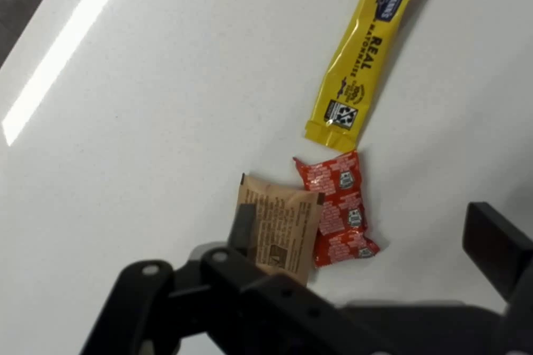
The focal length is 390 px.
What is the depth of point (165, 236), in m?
0.240
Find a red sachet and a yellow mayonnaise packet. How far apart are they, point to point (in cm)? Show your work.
Red sachet: at (342, 214), depth ≈ 21.7 cm
Yellow mayonnaise packet: at (364, 63), depth ≈ 19.4 cm
Offset in the image plane ≈ 7.9 cm
Depth offset = 21.7 - 19.4 = 2.3 cm
Distance = √(offset in the image plane² + depth offset²) = √(7.9² + 2.3²) = 8.2 cm
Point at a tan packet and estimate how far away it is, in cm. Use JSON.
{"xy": [287, 223], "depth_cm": 21.7}
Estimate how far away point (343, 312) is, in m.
0.087
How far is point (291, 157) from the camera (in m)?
0.220
